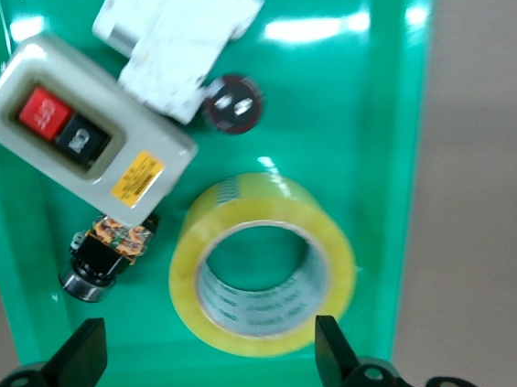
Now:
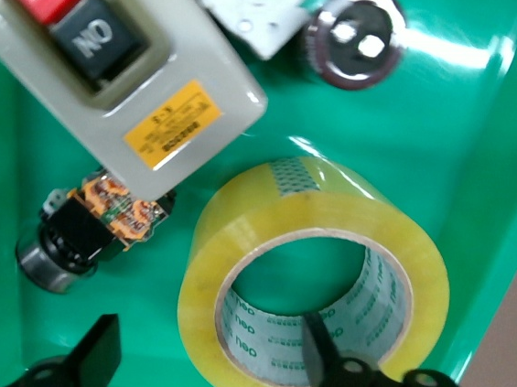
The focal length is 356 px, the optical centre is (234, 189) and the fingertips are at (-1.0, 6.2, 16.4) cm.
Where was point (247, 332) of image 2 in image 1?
[230, 306]
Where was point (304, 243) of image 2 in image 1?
[250, 234]
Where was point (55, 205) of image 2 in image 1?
[78, 243]
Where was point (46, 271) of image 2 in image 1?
[82, 288]
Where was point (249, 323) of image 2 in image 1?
[231, 300]
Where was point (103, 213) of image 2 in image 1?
[110, 241]
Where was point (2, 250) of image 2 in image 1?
[50, 280]
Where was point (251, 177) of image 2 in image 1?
[205, 196]
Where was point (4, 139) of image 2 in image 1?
[37, 208]
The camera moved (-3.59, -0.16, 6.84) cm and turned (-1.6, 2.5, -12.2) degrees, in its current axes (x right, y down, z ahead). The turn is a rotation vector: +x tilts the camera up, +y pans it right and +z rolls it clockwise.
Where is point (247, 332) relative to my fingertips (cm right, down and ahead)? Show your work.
Same point in image 1: (230, 306)
Lens distortion: small
Corrected for the turn = (230, 306) rotated by (1.6, -2.5, 12.2) degrees = (191, 290)
Parallax in x = 191 − 247 = -56 px
Pixels from centre = 191 − 234 = -43 px
Depth = (focal length × move right − pixels from centre × move ahead) ÷ parallax = (356 × (-3.59) − (-43) × 6.84) ÷ (-56) = (-1278.04 − (-294.12)) ÷ (-56) = -983.92 ÷ (-56) = 17.6 cm
Right of the camera = (x − centre x) × depth ÷ focal length = (247 − 234) × 17.6 ÷ 356 = 0.6 cm
Down from the camera = (y − centre y) × depth ÷ focal length = (332 − 189) × 17.6 ÷ 356 = 7.1 cm
From the fingertips = (right, down, depth) − fingertips = (0.6, 7.1, 17.6) − (-1.0, 6.2, 16.4) = (1.6, 0.9, 1.2) cm
Between the fingers? maybe
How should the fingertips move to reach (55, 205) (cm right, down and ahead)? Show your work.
Same point in image 1: (78, 243)
Lens distortion: small
Corrected for the turn = (78, 243) rotated by (1.6, -2.5, 12.2) degrees = (53, 198)
Parallax in y = 198 − 205 = -7 px, too small to triangulate
Depth by eye ≈ 14.8 cm
Right of the camera = (x − centre x) × depth ÷ focal length = (55 − 234) × 14.8 ÷ 356 = -7.4 cm
Down from the camera = (y − centre y) × depth ÷ focal length = (205 − 189) × 14.8 ÷ 356 = 0.7 cm
From the fingertips = (right, down, depth) − fingertips = (-7.4, 0.7, 14.8) − (-1.0, 6.2, 16.4) = (-6.4, -5.5, -1.6) cm
Between the fingers? no
